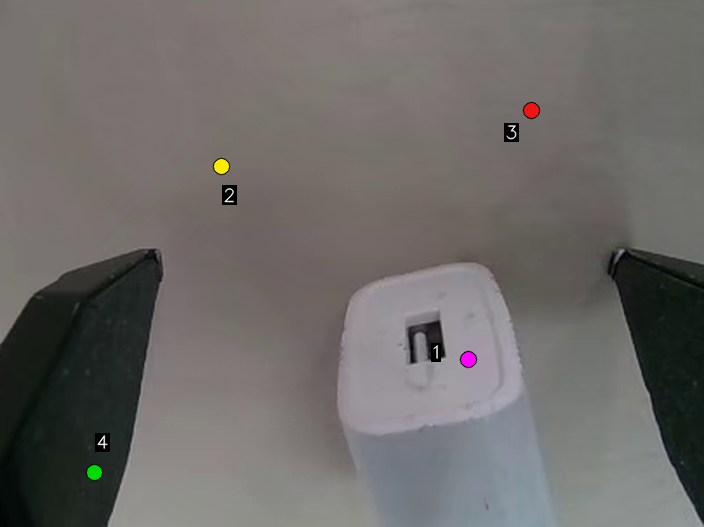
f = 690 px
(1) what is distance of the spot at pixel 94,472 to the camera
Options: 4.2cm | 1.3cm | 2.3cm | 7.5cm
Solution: 7.5cm
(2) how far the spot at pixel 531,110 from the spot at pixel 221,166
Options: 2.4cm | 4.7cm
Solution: 4.7cm
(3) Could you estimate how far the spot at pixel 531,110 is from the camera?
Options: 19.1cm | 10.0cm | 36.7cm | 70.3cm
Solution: 10.0cm
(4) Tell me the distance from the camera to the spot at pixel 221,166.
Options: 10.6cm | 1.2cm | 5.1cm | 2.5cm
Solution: 10.6cm
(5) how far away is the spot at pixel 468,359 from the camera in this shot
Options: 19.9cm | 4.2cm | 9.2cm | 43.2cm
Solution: 9.2cm
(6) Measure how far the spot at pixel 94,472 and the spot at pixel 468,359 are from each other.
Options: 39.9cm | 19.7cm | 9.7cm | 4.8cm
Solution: 4.8cm
